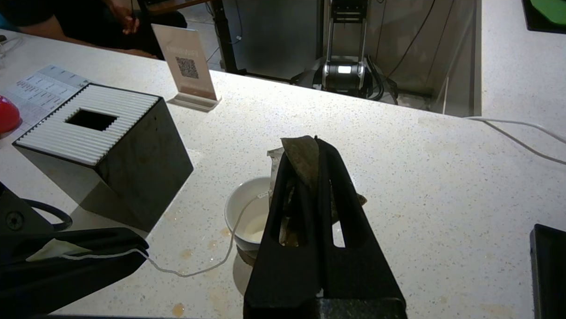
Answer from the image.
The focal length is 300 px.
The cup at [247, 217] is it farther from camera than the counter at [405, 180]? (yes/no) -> no
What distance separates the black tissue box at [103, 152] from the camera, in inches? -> roughly 13.7 inches
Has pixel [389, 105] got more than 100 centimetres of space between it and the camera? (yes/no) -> no
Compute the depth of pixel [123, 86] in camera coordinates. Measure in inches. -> roughly 28.4 inches
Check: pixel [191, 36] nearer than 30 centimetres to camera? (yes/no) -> no
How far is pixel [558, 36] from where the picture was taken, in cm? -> roughly 70.3 centimetres
